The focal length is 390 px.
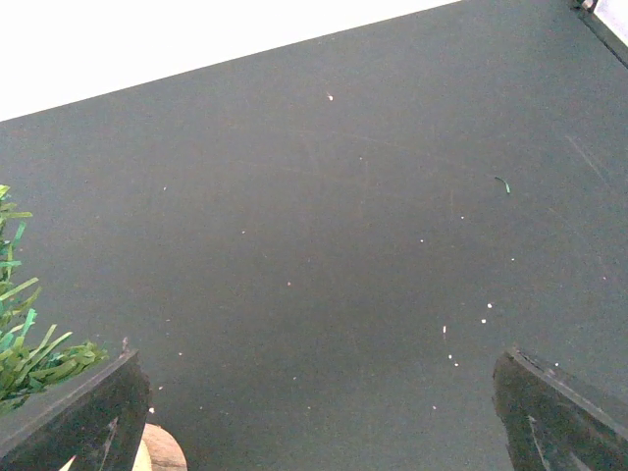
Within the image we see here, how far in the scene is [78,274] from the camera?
16.01 inches

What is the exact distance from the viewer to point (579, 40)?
431 millimetres

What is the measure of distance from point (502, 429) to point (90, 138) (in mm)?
583

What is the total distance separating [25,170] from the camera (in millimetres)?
528

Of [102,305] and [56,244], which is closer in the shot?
[102,305]

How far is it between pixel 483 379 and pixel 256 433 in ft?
0.560

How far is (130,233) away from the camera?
422 millimetres

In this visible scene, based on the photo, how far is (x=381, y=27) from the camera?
525 millimetres

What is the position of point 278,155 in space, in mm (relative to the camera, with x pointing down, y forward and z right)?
(-92, 435, -36)

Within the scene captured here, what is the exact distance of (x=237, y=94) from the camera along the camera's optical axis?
0.514 meters

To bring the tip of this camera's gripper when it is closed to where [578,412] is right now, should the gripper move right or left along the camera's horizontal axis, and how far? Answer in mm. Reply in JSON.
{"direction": "right", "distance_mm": 42}

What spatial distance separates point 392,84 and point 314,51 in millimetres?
138

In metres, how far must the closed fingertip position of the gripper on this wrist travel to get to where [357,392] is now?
0.211

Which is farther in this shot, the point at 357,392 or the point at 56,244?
the point at 56,244

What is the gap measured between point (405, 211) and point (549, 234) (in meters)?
0.121

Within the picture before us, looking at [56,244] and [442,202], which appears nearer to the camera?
[442,202]

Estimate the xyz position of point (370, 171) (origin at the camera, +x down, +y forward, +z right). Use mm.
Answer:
(-67, 395, 62)

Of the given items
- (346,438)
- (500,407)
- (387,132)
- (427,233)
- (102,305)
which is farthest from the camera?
(387,132)

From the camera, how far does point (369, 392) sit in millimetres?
285

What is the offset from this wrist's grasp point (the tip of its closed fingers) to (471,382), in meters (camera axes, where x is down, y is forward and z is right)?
(0.071, 0.178, 0.113)

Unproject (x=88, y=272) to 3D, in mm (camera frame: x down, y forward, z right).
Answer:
(38, 404, -235)

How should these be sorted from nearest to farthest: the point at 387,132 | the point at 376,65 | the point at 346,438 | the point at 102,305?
the point at 346,438 → the point at 102,305 → the point at 387,132 → the point at 376,65

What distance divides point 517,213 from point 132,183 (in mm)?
421

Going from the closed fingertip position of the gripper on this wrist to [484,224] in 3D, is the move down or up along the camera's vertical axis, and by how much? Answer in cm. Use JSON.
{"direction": "up", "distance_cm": 4.4}

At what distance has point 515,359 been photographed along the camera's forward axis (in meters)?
0.084

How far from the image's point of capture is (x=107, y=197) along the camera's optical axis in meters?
0.461

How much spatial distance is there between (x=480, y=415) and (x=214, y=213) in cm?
30.3
